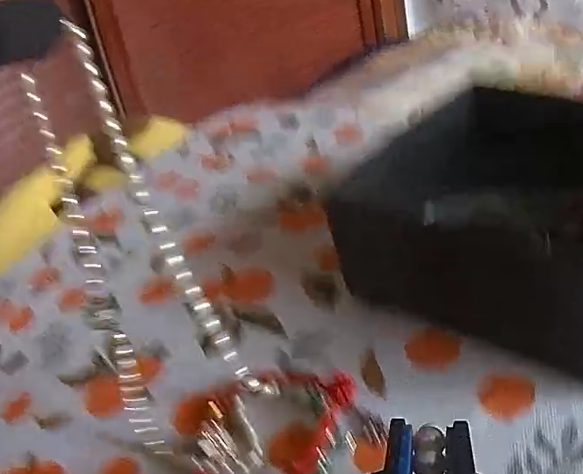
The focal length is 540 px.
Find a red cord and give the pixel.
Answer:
(291, 457)

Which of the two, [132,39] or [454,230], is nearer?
[454,230]

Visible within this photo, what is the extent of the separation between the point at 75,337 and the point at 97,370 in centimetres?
3.9

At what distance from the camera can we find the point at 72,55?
0.863m

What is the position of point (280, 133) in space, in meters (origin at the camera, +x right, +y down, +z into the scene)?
(-0.011, -0.081, 0.420)

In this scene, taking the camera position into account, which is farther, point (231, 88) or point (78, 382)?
point (231, 88)

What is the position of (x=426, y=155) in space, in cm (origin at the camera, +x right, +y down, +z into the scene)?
(6.4, -4.0, 25.6)

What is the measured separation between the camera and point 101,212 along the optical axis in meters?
0.401

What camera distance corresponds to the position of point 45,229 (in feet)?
1.829

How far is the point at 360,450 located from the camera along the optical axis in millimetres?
179

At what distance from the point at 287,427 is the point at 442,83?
3.232 ft

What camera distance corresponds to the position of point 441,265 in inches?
7.39

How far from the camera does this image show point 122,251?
343 mm

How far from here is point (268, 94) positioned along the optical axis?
1180 millimetres

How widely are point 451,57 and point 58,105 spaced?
0.832 meters

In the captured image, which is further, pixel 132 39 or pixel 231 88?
pixel 231 88

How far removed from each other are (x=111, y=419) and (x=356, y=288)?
127 mm

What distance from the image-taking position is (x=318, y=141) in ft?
1.278
